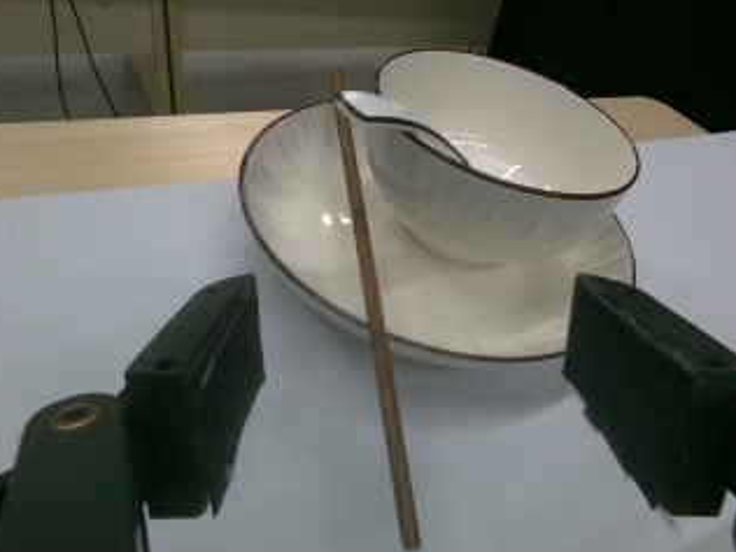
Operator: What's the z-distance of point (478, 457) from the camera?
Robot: About 7.1 inches.
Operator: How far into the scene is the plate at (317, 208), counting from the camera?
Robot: That's 9.5 inches.
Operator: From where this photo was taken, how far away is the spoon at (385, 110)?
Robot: I'd estimate 6.5 inches.
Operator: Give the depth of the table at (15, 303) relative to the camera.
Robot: Somewhere near 7.3 inches.
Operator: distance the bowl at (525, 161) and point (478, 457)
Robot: The distance is about 5.6 inches.
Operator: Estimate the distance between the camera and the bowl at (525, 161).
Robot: It's 9.7 inches away.
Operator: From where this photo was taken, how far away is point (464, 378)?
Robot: 8.0 inches.
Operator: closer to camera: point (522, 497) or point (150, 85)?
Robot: Closer: point (522, 497)
